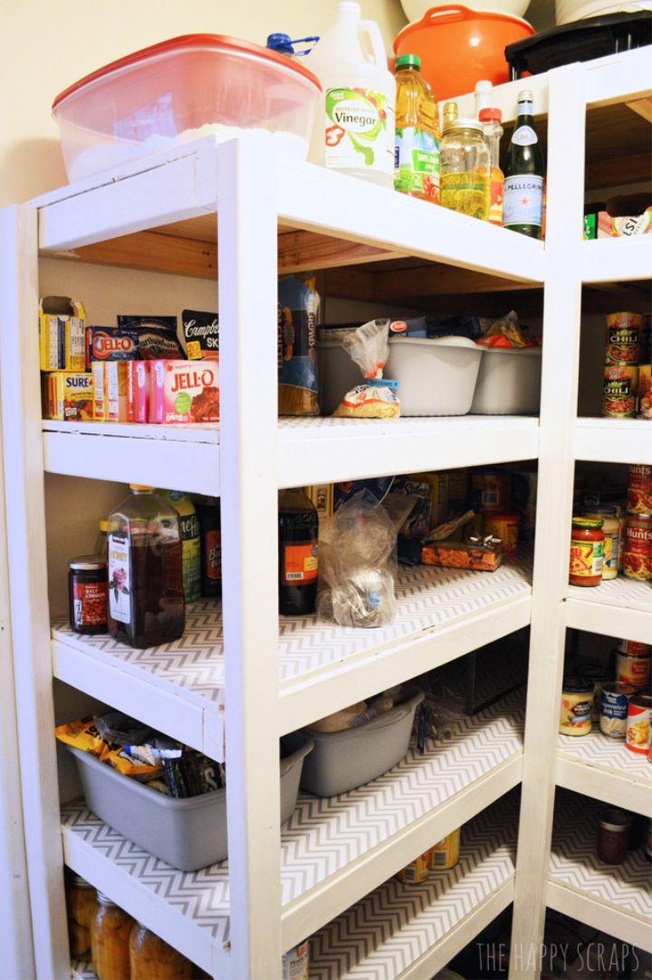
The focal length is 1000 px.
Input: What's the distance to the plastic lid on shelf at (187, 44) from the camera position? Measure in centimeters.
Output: 147.8 cm.
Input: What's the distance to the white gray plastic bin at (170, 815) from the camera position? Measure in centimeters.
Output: 165.4 cm.
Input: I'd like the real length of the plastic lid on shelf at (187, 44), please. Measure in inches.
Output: 15.1 in.
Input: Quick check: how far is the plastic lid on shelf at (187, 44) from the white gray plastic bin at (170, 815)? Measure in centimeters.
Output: 121.2 cm.
